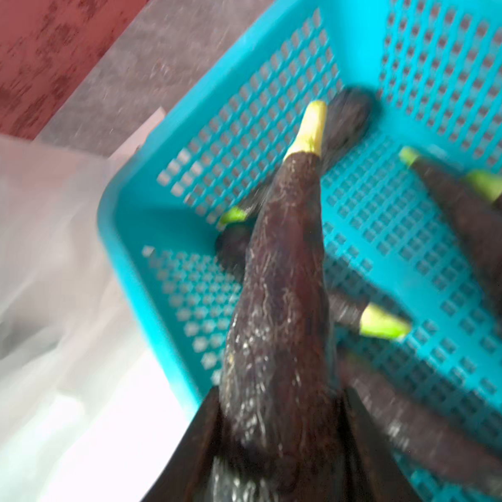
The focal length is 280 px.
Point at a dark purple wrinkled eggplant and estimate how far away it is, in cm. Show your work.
Location: (419, 433)
Opposite edges: (426, 468), (454, 426)
Size in the image = √((454 − 426)² + (468 − 426)²) = 50 px
True size ≈ 2.7 cm
Distance = focal length × true size ÷ size in the image = 280 × 2.7 ÷ 50 = 15.1 cm
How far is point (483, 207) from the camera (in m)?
0.184
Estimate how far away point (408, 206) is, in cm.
23.1
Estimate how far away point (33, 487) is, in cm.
27.0
